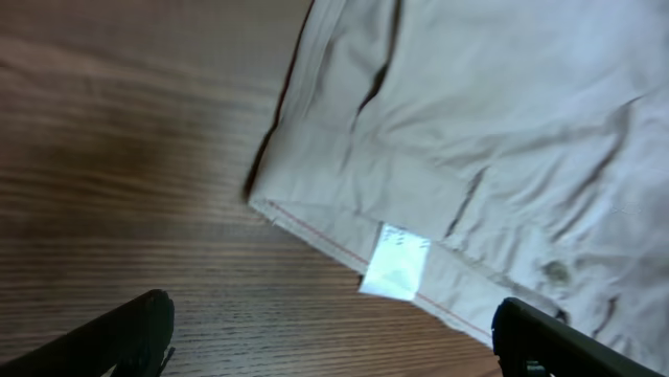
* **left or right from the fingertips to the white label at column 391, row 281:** Right.
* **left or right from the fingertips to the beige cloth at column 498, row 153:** Right.
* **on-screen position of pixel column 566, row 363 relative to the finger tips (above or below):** Below.
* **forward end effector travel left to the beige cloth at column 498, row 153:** 148 millimetres.
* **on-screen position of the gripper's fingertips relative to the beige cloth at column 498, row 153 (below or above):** Below.
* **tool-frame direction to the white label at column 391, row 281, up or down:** Down.
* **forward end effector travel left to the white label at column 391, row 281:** 89 millimetres.
